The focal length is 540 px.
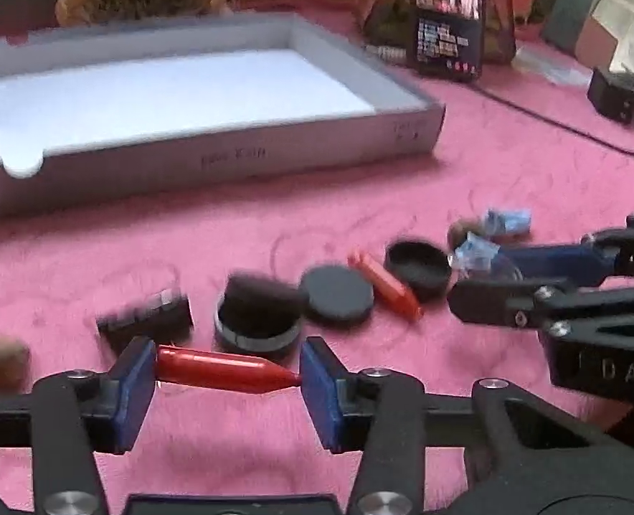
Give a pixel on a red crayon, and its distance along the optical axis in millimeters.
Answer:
(227, 366), 152 millimeters

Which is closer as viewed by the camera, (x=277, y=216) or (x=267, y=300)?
(x=267, y=300)

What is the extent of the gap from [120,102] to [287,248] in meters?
0.195

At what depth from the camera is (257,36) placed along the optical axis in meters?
0.481

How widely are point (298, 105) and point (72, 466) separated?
359 millimetres

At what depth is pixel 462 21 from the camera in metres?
0.485

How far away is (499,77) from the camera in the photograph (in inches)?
21.20

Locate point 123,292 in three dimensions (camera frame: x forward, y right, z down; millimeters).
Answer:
(218, -82, 16)

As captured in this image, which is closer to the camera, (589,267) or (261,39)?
(589,267)

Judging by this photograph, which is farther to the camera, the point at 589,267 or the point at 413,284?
the point at 413,284

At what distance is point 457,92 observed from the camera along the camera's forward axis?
1.554 feet

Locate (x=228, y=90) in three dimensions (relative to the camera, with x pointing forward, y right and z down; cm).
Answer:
(40.1, -6.7, -13.1)

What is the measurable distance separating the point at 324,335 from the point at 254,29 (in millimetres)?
362

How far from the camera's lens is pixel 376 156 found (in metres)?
0.339

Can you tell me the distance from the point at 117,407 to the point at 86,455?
0.028 meters

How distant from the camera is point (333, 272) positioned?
0.790ft

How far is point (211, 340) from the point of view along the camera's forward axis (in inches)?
8.14

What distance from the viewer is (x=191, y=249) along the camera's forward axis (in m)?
0.248
